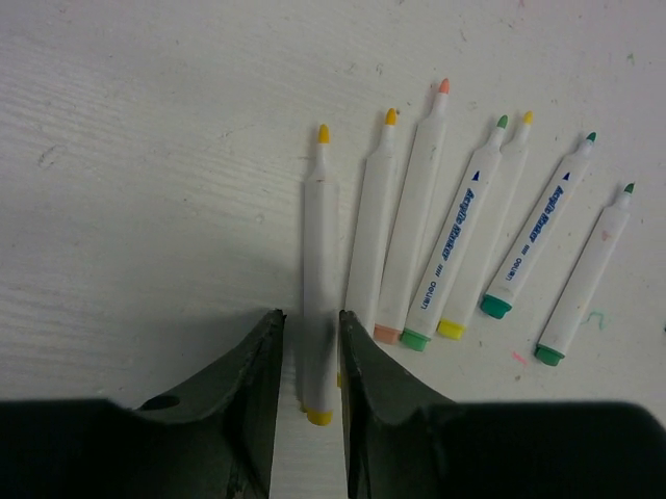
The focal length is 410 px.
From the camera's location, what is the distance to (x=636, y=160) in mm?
233

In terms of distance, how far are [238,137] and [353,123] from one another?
4.6 centimetres

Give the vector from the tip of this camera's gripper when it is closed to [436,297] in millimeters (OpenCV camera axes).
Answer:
(49, -5, 22)

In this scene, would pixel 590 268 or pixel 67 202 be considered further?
pixel 590 268

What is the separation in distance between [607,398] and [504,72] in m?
0.196

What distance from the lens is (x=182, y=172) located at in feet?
0.447

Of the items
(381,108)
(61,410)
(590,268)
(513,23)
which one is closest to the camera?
(61,410)

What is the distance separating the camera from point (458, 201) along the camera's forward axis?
0.583 feet

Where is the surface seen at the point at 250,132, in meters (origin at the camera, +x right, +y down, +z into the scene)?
(-0.032, -0.043, 0.144)

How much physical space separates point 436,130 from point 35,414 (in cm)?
16.1

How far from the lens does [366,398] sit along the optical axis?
7.4 cm

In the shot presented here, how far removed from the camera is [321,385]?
15.1cm

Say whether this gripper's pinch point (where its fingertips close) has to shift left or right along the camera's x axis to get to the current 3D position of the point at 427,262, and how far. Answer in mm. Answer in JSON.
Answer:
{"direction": "right", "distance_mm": 46}

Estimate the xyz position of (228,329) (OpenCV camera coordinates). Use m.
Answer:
(-0.040, 0.027, 0.146)

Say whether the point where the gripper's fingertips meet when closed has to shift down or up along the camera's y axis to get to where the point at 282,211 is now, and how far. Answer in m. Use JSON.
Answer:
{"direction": "up", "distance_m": 0.040}

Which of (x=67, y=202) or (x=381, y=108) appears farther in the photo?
(x=381, y=108)

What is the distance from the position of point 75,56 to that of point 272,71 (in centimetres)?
6.1

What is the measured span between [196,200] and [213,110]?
0.031 m

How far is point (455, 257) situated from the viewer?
173mm

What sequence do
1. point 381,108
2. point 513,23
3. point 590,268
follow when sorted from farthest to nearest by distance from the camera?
1. point 590,268
2. point 513,23
3. point 381,108

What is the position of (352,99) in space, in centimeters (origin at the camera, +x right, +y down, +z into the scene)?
(0.5, -6.0, 15.9)

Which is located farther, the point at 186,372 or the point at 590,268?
the point at 590,268

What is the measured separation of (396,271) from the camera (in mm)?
163

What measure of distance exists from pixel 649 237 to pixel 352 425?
0.247 m

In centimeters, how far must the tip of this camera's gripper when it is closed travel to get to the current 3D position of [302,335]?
1.1

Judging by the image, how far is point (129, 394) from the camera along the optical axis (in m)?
0.134

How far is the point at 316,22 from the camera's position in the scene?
15.1 cm
